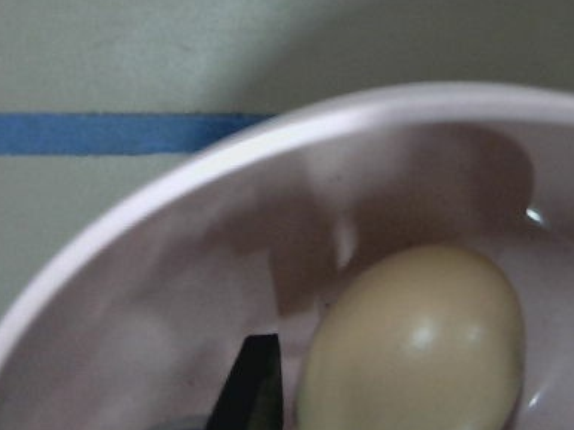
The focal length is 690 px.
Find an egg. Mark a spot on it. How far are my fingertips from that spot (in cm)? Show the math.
Where the fingertips would meet: pixel (442, 363), depth ≈ 16.0 cm
Egg: pixel (412, 366), depth ≈ 13.0 cm
Forward = object depth − fingertip depth = 13.0 − 16.0 = -3.0 cm
Right of the fingertips ≈ -0.8 cm
Down from the fingertips ≈ -1.0 cm
Distance = √(forward² + right² + down²) = √((-3.0)² + (-0.8)² + (-1.0)²) = 3.3 cm
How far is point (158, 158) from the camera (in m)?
0.156
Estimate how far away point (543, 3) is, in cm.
14.9
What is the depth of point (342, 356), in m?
0.131
